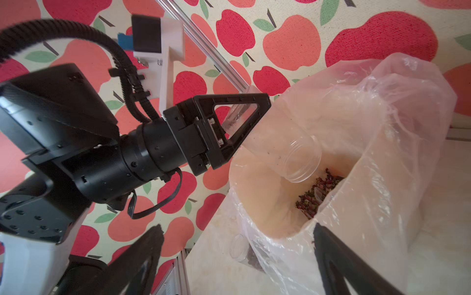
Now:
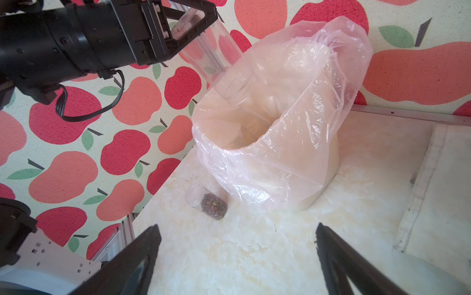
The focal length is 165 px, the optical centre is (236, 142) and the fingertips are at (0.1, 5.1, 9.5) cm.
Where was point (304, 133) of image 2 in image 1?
[365, 222]
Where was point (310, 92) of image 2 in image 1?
[366, 167]
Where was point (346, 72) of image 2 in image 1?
[417, 126]
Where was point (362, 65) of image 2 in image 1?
[440, 114]
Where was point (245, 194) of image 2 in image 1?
[292, 289]
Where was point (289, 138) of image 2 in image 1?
[342, 231]
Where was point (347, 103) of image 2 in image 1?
[426, 168]
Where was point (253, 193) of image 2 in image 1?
[302, 291]
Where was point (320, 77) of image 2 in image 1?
[377, 145]
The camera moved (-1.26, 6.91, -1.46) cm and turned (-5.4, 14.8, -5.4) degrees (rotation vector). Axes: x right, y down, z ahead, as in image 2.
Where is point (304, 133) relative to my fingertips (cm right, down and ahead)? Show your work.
Same point in image 1: (365, 222)
Lens distortion: small
Corrected for the turn = (365, 222) rotated by (5.4, -14.8, 5.4) degrees = (298, 202)
Parallax in y = 202 - 133 = 69 px
Pixels from centre = 202 - 142 = 60 px
Depth = (focal length · move down - pixels from centre · move ahead) / parallax = (165 · 6.91 - 60 · (-1.46)) / 69 = (1140.15 - (-87.6)) / 69 = 1227.75 / 69 = 17.8 cm
Right of the camera = (x - centre x) · depth / focal length = (304 - 236) · 17.8 / 165 = 7.3 cm
Down from the camera = (y - centre y) · depth / focal length = (133 - 142) · 17.8 / 165 = -1.0 cm
Offset = (right, down, depth) - fingertips = (7.3, -1.0, 17.8) - (0.1, 5.1, 9.5) = (7.2, -6.1, 8.3) cm
Is that point where the fingertips would close? no
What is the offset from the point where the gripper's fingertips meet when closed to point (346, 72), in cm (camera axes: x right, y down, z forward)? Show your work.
Same point in image 1: (417, 126)
Lens distortion: small
Corrected for the turn = (417, 126) rotated by (5.4, -14.8, 5.4) degrees = (345, 127)
Parallax in y = 127 - 72 = 55 px
Pixels from centre = 127 - 142 = -15 px
Depth = (focal length · move down - pixels from centre · move ahead) / parallax = (165 · 6.91 - (-15) · (-1.46)) / 55 = (1140.15 - 21.9) / 55 = 1118.25 / 55 = 20.3 cm
Right of the camera ≈ 13.5 cm
Down from the camera ≈ -8.0 cm
Offset = (right, down, depth) - fingertips = (13.5, -8.0, 20.3) - (0.1, 5.1, 9.5) = (13.4, -13.1, 10.8) cm
Is that point where the fingertips would close? no
